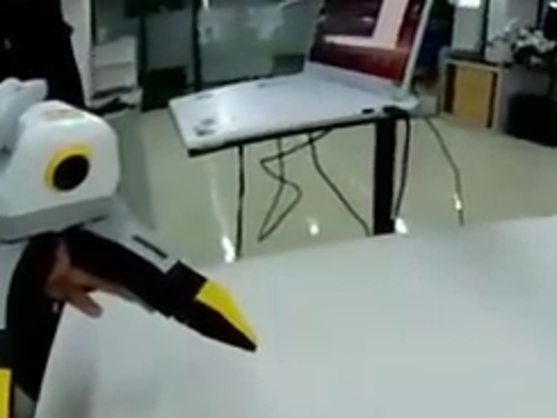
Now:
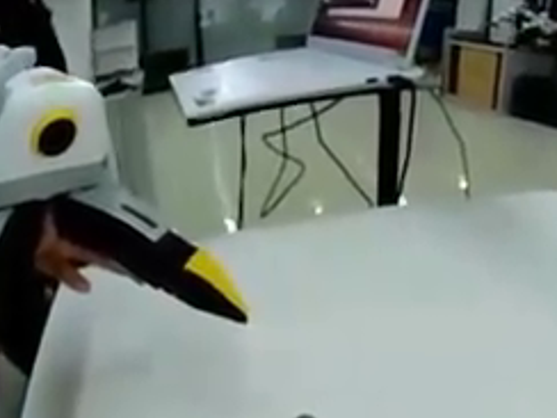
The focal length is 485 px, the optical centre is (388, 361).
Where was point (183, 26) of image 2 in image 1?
[182, 43]
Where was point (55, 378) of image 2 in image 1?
[65, 403]
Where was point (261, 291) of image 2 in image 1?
[267, 320]
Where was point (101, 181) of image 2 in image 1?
[111, 212]
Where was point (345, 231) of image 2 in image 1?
[344, 260]
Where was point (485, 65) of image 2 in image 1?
[480, 83]
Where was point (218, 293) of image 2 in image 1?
[226, 322]
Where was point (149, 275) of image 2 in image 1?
[159, 303]
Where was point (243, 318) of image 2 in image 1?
[251, 347]
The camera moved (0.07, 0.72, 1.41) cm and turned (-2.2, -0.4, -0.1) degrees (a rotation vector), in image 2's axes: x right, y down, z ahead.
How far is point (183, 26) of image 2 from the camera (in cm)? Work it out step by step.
Same point in image 1: (182, 43)
Lens distortion: too large to triangulate
Depth by eye ≈ 410.2 cm
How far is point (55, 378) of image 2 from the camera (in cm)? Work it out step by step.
Same point in image 1: (65, 403)
Lens distortion: too large to triangulate
Depth by eye ≈ 31.0 cm
